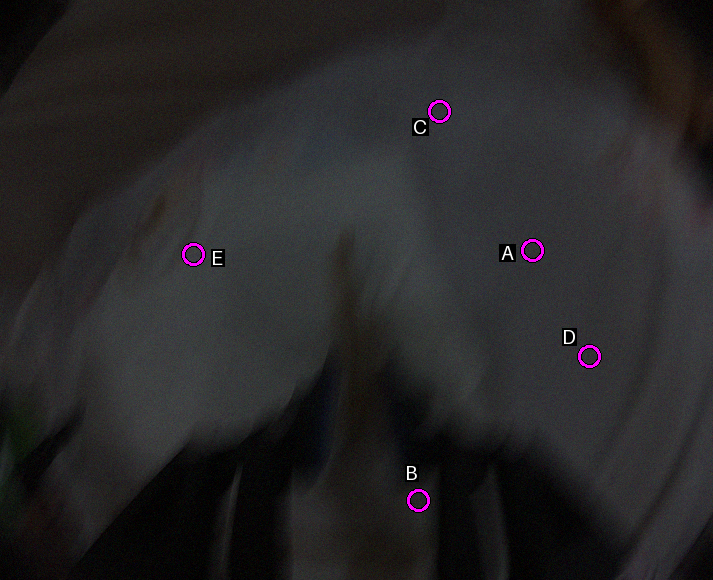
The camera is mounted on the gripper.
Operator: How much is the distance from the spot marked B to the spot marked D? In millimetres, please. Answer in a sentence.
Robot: The spot marked B and the spot marked D sit about 121 millimetres from each other.
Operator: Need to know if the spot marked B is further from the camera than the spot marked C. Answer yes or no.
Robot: no
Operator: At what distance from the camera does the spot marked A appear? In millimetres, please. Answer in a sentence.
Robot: The depth of the spot marked A is 151 millimetres.
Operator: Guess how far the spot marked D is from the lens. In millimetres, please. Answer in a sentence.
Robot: The distance between the lens and the spot marked D is 112 millimetres.
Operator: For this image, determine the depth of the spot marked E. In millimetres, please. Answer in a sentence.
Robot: The depth at the spot marked E is 254 millimetres.
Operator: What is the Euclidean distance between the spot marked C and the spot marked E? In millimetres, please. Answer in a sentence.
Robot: The direct distance between the spot marked C and the spot marked E works out to 296 millimetres.
